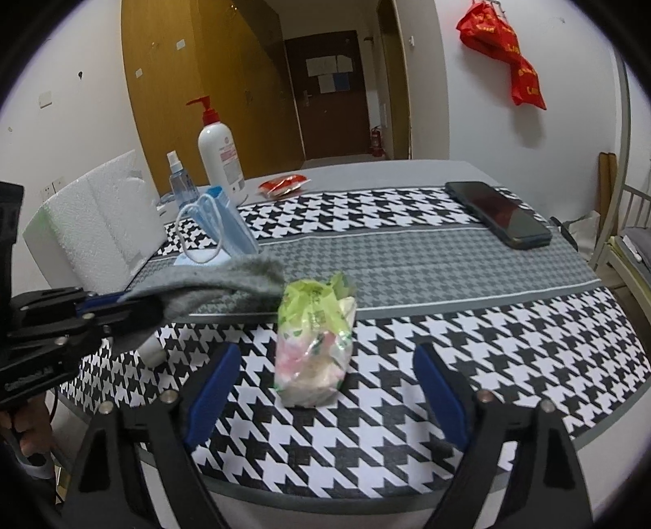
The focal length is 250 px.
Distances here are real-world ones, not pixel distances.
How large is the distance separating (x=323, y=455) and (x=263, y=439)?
0.113ft

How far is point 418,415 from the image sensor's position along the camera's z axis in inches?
4.43

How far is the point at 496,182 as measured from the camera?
13.41 inches

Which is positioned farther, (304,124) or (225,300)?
(304,124)

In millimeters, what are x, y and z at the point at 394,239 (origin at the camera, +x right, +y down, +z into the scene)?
(69, -37, 242)

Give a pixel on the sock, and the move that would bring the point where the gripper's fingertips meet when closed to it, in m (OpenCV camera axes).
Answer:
(228, 281), offset (-0.060, -0.034, 0.014)

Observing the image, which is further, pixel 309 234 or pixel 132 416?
pixel 309 234

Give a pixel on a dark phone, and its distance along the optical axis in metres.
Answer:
(499,214), 0.235 metres

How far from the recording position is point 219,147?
319 mm

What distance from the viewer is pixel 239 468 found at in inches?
3.93

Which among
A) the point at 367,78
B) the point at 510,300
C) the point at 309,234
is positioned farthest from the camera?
the point at 367,78

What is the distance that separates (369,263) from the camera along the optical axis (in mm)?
218

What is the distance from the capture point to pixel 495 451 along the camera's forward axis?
0.137ft

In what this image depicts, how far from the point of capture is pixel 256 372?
5.88 inches

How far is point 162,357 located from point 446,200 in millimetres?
366

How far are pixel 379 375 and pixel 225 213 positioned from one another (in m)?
0.166

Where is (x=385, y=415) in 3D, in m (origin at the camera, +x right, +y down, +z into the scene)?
(0.032, 0.074, 0.117)

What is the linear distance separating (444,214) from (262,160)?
2017mm

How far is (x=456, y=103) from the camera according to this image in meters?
0.877
